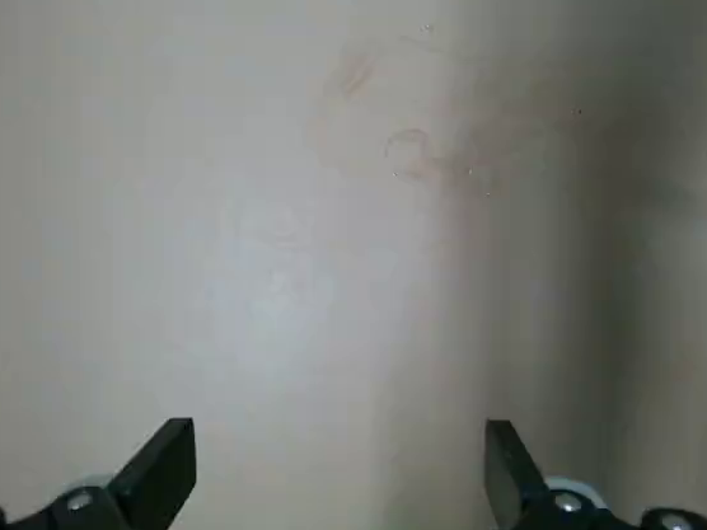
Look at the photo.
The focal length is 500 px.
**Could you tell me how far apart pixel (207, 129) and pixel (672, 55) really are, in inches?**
~20.5 inches

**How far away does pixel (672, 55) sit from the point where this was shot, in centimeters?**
~52.2 centimeters

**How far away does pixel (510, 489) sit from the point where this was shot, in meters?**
~0.111 meters

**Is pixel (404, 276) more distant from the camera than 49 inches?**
No

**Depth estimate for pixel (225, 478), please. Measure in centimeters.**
~65.7 centimeters

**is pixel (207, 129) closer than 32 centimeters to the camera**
No

